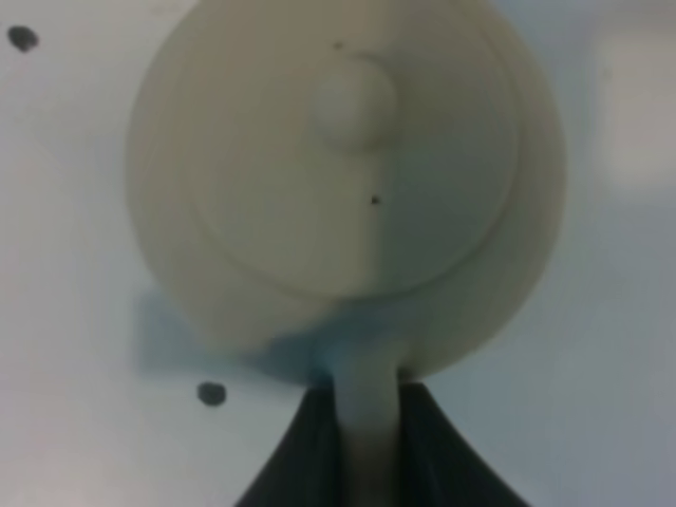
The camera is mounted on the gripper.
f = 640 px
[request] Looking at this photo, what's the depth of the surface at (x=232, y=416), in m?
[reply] The surface at (x=232, y=416) lies at roughly 0.19 metres from the camera.
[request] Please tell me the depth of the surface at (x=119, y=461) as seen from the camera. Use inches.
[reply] The range from the camera to the surface at (x=119, y=461) is 7 inches.
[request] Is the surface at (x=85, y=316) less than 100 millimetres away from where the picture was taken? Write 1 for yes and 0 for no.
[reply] 0
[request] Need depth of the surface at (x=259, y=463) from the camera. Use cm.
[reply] Looking through the camera, the surface at (x=259, y=463) is about 19 centimetres away.
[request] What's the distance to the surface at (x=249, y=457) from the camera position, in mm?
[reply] The z-distance from the camera to the surface at (x=249, y=457) is 191 millimetres.
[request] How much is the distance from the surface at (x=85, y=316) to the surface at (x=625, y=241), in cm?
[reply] The direct distance between the surface at (x=85, y=316) and the surface at (x=625, y=241) works out to 17 centimetres.
